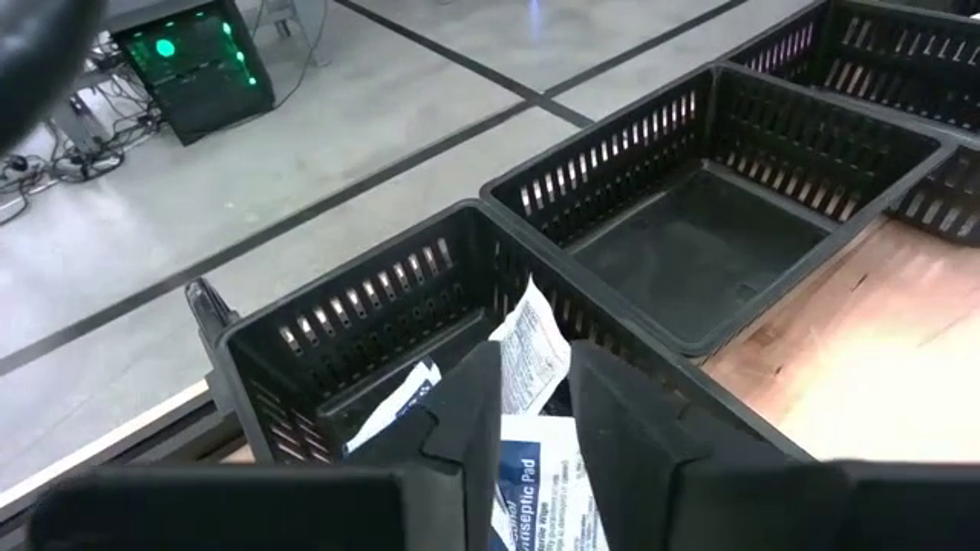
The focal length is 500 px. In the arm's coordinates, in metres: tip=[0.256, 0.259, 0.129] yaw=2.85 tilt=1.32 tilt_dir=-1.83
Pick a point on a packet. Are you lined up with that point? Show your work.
Packet: at (527, 360)
Going straight down, the gripper lands at: (551, 488)
Gap right in the picture ≈ -0.003 m
Gap up in the picture ≈ 0.036 m
Picture right, in the arm's axes = (cos(yaw), sin(yaw)) = (cos(2.85), sin(2.85)) = (-0.958, 0.287)
Picture up, in the arm's axes = (-sin(yaw), cos(yaw)) = (-0.287, -0.958)
Move = gap right × picture right + gap up × picture up = -0.003 × (-0.958, 0.287) + 0.036 × (-0.287, -0.958) = (-0.007, -0.035) m
Target = tip + move = (0.256, 0.259) + (-0.007, -0.035) = (0.249, 0.224) m
Distance to move = √((-0.007)² + (-0.035)²) = 0.036 m
Lined up (within 0.02 m)? 0.036 ≥ 0.02, so no
